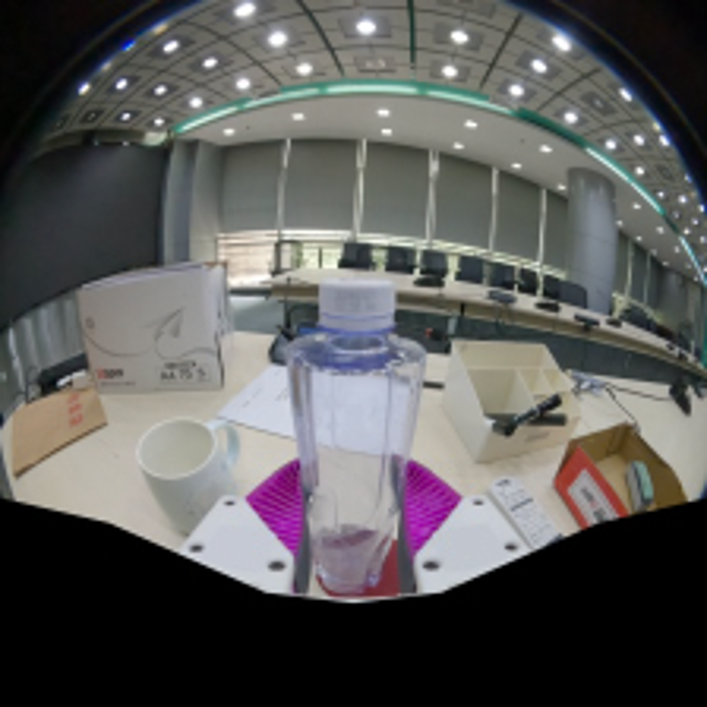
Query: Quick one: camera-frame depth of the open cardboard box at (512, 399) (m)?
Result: ~0.407 meters
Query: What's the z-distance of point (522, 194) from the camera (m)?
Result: ~4.313 meters
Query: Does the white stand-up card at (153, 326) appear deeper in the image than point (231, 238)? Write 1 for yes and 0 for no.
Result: 0
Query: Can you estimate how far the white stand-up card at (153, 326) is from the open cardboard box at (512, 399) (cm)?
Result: ~62.5 centimeters
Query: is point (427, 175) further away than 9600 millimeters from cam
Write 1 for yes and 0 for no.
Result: 0
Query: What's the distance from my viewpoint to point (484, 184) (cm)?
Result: ~431.0 centimeters
